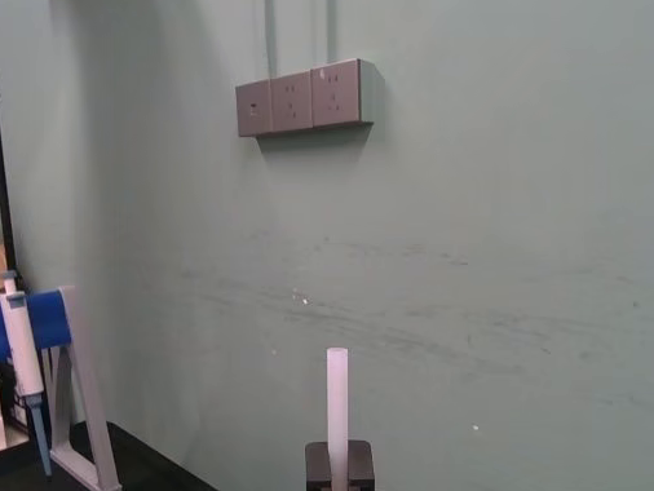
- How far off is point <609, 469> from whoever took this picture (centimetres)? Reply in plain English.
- 60.5 centimetres or so.
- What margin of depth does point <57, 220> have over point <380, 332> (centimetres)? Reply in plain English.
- Something like 72.0 centimetres.
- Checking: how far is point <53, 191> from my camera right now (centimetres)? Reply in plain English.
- Estimated at 151.2 centimetres.
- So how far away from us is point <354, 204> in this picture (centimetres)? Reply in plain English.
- Approximately 80.4 centimetres.
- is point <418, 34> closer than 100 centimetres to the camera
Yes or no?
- Yes.
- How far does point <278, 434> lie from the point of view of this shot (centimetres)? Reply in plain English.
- 98.3 centimetres or so.
